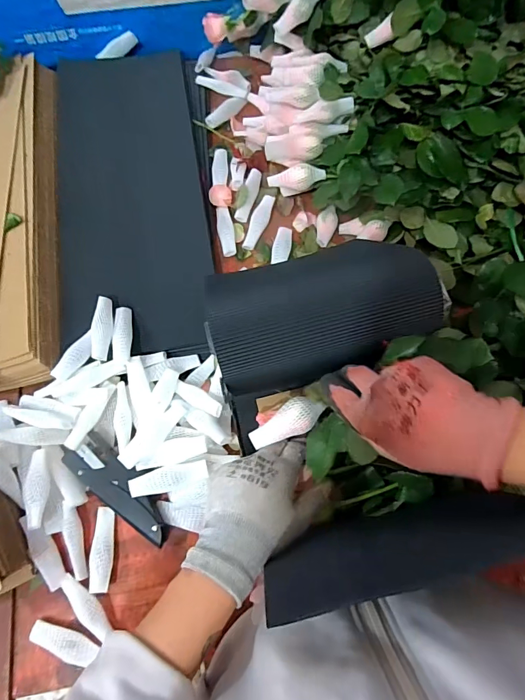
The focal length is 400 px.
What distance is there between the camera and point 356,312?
0.36 m

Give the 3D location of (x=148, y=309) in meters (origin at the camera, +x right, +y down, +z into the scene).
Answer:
(-0.156, -0.056, 0.553)

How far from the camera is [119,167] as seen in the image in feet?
2.00

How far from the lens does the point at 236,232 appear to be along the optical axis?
1.995 ft

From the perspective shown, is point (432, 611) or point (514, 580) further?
point (514, 580)

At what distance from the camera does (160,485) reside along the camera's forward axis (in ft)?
1.52

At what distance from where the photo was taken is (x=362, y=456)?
0.38 metres

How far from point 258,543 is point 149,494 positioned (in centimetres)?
18.4

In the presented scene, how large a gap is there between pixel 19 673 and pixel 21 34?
0.95 m

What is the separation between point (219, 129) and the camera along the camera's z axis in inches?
26.85

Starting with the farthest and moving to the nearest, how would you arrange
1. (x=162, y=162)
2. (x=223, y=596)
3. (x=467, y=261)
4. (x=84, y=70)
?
(x=84, y=70) → (x=162, y=162) → (x=467, y=261) → (x=223, y=596)

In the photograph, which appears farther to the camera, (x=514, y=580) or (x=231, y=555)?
(x=514, y=580)

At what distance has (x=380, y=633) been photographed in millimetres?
257

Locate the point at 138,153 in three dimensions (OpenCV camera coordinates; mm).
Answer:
(-190, -302, 621)

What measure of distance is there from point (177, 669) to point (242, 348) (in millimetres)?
241

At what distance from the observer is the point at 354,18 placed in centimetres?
61.3

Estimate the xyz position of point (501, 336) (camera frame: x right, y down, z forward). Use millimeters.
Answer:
(252, -15, 416)

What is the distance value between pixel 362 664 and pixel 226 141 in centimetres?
69.5

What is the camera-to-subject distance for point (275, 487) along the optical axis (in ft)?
1.15

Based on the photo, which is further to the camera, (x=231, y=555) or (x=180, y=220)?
(x=180, y=220)

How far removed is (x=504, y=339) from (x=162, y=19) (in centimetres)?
78.8

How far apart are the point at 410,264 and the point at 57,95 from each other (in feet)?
2.13

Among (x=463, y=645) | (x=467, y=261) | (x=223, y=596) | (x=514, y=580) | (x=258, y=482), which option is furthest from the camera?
(x=467, y=261)
